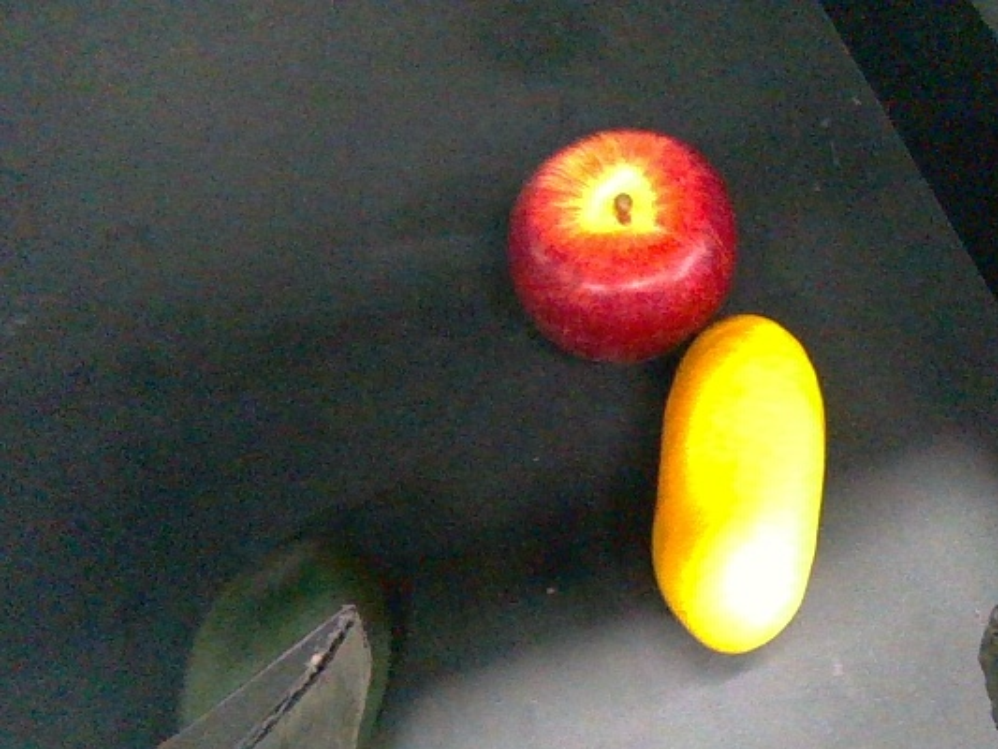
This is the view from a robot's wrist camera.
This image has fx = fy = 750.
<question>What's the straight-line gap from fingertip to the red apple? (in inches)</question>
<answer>6.5</answer>
